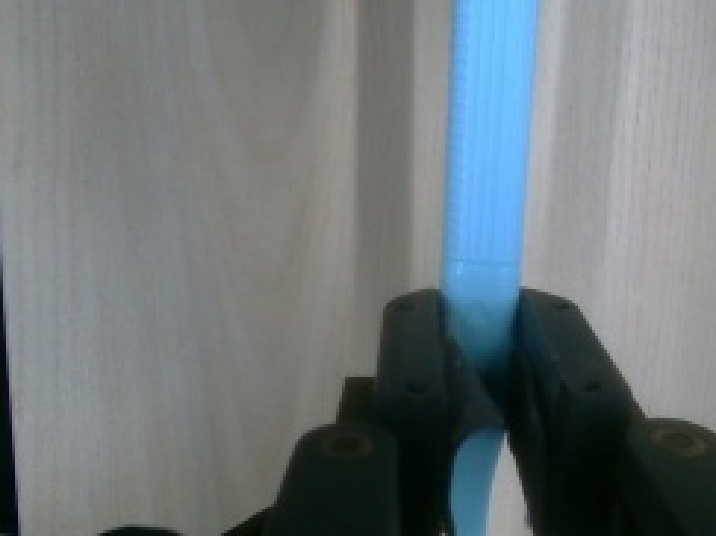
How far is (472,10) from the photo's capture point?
0.250 ft

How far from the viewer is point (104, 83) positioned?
0.148 metres

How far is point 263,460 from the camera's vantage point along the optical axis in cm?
16.3

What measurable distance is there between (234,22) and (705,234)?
0.117 meters

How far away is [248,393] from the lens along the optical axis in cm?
16.0

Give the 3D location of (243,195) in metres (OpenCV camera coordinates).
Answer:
(-0.026, -0.016, 0.151)

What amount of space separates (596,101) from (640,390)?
0.232 ft

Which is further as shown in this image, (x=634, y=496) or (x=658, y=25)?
(x=658, y=25)

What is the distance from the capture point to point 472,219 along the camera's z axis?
3.25 inches

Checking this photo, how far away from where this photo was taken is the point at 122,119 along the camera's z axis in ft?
0.490

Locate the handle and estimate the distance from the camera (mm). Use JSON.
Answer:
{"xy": [496, 122], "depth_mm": 79}

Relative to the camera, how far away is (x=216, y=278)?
155 millimetres

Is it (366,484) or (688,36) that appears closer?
(366,484)

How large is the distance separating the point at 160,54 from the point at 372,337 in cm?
7.9

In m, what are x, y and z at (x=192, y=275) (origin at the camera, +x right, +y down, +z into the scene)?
(-0.038, 0.002, 0.155)

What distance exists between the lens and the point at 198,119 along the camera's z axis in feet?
0.486

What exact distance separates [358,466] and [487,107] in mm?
45
